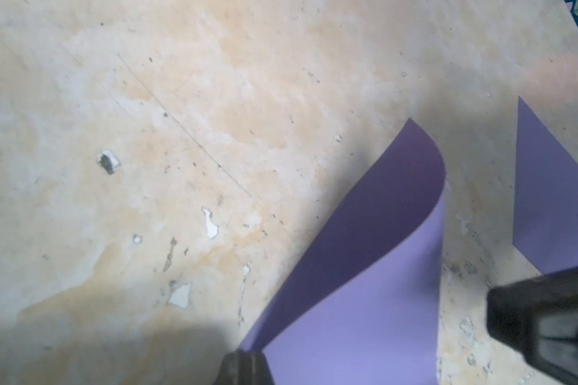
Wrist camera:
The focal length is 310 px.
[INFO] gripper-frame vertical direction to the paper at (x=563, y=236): down
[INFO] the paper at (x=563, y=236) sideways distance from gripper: right 20.8 cm
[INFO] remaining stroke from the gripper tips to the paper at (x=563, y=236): 10.6 cm
